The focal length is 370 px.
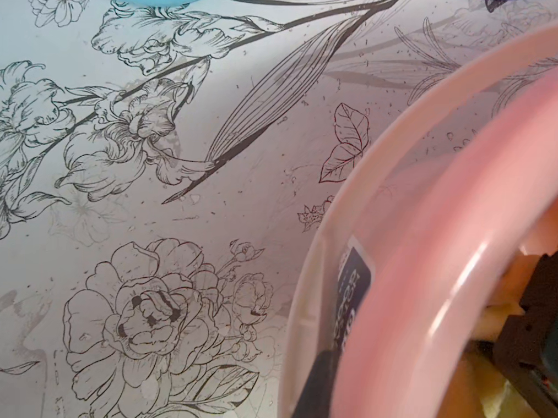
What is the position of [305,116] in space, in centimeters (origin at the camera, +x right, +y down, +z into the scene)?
(2.2, -7.1, 30.1)

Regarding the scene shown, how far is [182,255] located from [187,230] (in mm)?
17

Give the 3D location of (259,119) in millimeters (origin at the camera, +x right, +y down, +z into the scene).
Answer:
(-14, -69, 307)

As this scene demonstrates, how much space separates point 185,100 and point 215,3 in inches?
3.59

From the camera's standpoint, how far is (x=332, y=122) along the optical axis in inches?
11.67

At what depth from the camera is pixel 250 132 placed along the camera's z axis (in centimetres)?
30.6

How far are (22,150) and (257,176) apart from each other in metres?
0.180

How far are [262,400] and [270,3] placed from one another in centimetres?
29.7

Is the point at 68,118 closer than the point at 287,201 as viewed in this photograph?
No

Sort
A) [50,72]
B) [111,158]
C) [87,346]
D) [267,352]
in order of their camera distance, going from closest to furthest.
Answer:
1. [267,352]
2. [87,346]
3. [111,158]
4. [50,72]

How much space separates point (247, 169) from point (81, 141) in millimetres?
130

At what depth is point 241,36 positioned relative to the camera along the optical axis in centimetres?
32.4

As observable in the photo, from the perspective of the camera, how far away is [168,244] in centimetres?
29.9

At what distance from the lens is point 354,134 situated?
0.957ft

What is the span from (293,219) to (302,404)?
209mm

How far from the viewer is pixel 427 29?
0.299 m

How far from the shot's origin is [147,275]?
297mm

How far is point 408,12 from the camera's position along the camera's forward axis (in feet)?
0.999

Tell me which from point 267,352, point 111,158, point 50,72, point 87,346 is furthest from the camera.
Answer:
point 50,72

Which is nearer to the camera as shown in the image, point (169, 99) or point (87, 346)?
point (87, 346)

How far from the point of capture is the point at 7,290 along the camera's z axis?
1.020 ft

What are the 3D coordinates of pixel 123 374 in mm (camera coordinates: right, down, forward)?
(-97, 100, 287)
